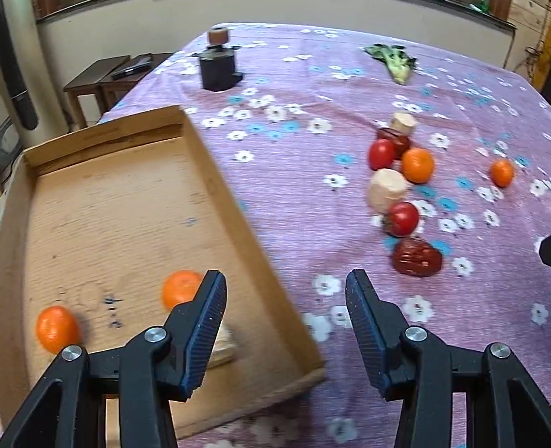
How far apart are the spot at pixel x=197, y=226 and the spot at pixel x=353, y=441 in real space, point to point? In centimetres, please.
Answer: The distance is about 20 cm.
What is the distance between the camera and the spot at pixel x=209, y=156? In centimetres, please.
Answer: Roughly 26 cm from the viewpoint.
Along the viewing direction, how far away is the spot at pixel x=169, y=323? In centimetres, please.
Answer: It's 9 cm away.
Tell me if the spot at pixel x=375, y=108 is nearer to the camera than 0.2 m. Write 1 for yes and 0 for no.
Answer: 0
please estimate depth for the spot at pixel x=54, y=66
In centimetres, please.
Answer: 137 cm from the camera.
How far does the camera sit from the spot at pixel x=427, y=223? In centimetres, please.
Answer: 25 cm from the camera.
